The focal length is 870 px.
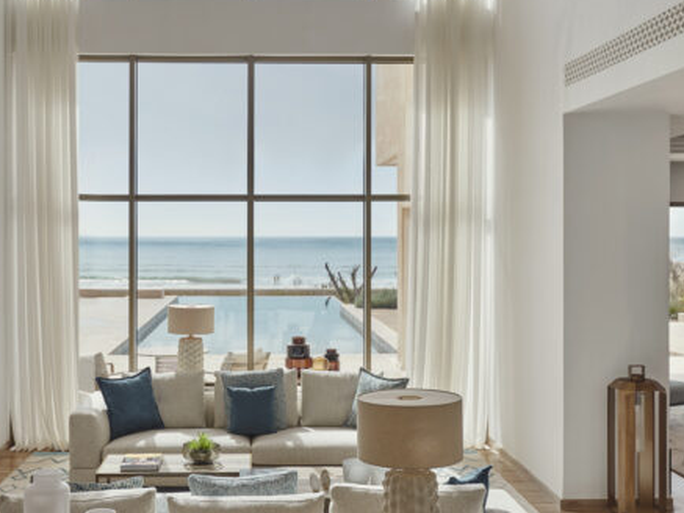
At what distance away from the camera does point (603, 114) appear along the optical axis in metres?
6.58

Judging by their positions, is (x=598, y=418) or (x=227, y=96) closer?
(x=598, y=418)

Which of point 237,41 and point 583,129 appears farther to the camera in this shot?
point 237,41

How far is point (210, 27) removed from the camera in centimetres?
847

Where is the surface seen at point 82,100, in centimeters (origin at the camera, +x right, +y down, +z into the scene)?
(-259, -155, 846)

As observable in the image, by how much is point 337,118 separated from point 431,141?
1.02 m

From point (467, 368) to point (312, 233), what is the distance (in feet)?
6.62

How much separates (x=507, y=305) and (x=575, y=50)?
103 inches

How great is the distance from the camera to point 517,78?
25.5 feet

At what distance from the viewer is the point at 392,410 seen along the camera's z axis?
3.41 metres

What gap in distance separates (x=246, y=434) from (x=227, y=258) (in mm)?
2134

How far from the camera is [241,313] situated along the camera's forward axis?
8.81 metres

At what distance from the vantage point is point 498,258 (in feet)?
27.2

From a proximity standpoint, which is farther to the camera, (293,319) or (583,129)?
(293,319)

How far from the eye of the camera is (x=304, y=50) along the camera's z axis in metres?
8.55

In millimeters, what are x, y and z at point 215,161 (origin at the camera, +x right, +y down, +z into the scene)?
(-1282, -956, 8684)

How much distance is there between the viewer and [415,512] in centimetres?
348

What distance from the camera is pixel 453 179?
8.43 m

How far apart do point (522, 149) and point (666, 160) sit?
4.49ft

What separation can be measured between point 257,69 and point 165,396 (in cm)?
338

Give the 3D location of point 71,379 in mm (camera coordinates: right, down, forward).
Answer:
(-2611, 1185, 8235)
